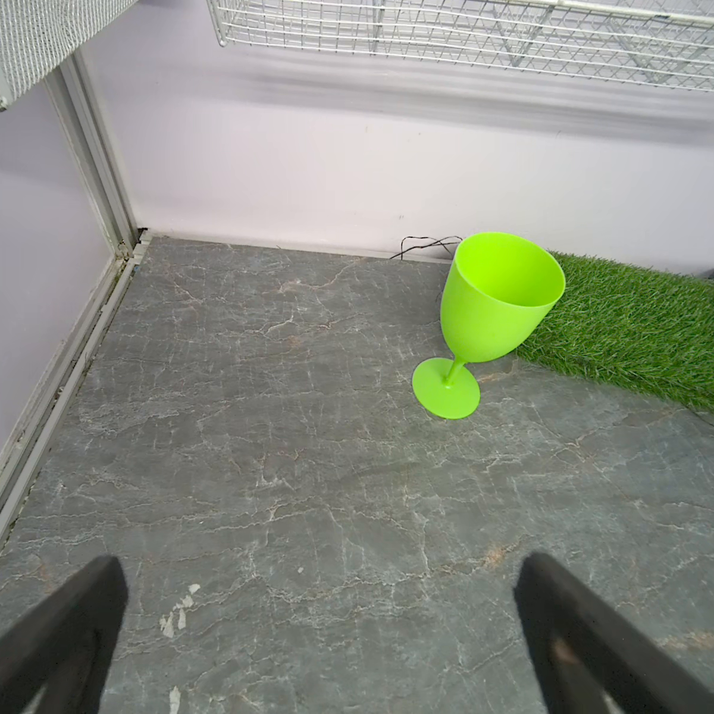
The gap between the jaw tips and the lime green goblet is about 0.26 m.
